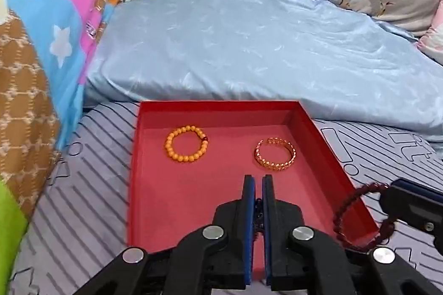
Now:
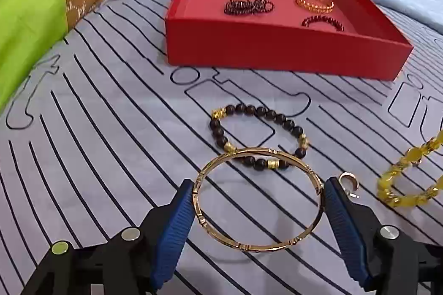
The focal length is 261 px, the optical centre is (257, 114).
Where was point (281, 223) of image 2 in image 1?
out of view
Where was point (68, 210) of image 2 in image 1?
out of view
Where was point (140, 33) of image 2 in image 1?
[102, 243]
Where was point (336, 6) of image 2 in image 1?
[297, 148]
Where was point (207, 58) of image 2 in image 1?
hidden
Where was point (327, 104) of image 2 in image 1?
out of view
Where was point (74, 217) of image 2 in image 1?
out of view
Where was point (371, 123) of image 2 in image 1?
out of view
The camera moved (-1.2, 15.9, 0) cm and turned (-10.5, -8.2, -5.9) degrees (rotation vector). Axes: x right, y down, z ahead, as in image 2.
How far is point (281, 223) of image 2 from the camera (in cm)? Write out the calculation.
Same point in image 1: out of view, so can't triangulate
Estimated depth: about 14.7 cm
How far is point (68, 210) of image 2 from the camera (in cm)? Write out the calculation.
Same point in image 1: out of view, so can't triangulate
Estimated depth: about 12.2 cm
